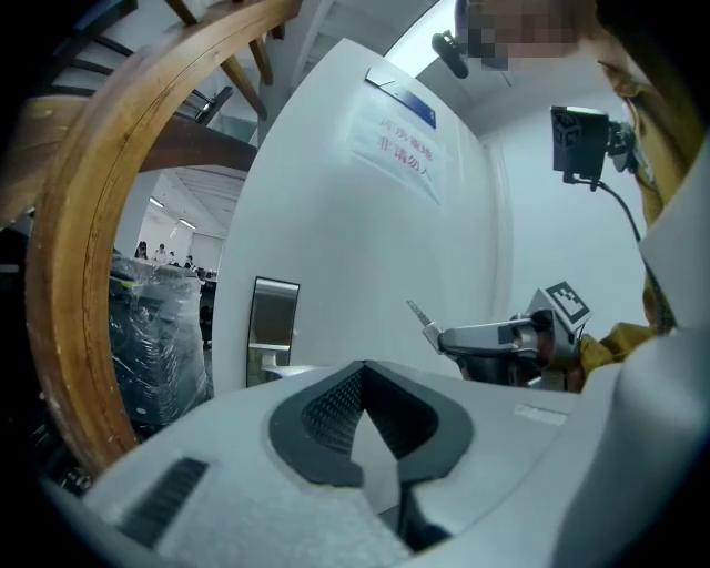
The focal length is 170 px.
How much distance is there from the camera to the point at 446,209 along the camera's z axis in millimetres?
440

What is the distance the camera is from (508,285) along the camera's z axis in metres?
0.561

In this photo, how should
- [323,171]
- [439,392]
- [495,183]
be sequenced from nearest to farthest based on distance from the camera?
1. [439,392]
2. [323,171]
3. [495,183]

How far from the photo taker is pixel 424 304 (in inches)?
15.87

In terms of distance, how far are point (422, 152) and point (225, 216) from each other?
386.5 centimetres

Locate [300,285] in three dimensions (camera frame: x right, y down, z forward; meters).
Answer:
(-0.096, 0.006, 0.271)

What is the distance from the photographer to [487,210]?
0.580m

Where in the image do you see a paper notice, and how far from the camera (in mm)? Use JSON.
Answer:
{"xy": [398, 138], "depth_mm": 354}

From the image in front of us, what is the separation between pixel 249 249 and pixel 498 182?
3.408ft

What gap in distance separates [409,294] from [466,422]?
1.136ft

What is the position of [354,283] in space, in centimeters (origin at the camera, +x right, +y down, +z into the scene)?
(-0.5, 0.2, 31.6)

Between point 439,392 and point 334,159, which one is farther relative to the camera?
point 334,159

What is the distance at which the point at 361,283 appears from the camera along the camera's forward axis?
0.322 meters

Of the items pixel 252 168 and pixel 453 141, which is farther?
pixel 453 141

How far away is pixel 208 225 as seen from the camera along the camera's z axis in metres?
2.637

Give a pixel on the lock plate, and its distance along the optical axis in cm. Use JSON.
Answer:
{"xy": [272, 322], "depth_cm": 24.7}

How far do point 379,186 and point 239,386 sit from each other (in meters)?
0.474

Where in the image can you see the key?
(422, 317)

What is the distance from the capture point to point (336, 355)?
30.4 cm

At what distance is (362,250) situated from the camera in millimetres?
320
